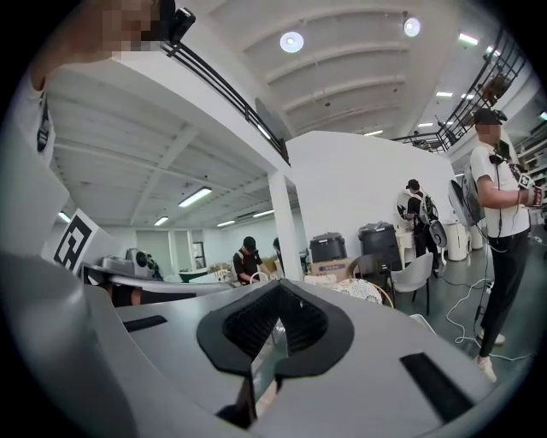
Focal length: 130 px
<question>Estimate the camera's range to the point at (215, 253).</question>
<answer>5.37 meters</answer>
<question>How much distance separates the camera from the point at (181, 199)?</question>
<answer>2.86 meters</answer>
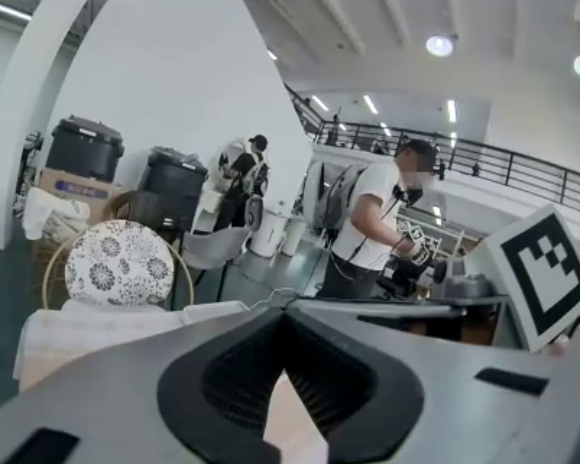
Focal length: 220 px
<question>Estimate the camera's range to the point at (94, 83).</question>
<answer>1.34 meters</answer>
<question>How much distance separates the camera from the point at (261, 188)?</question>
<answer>2.62 meters</answer>
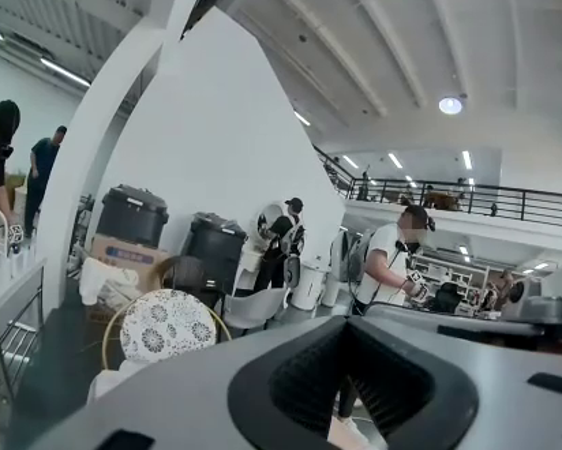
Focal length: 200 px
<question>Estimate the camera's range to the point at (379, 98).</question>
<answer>5.43 meters</answer>
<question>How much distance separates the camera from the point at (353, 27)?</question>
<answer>3.60 meters</answer>
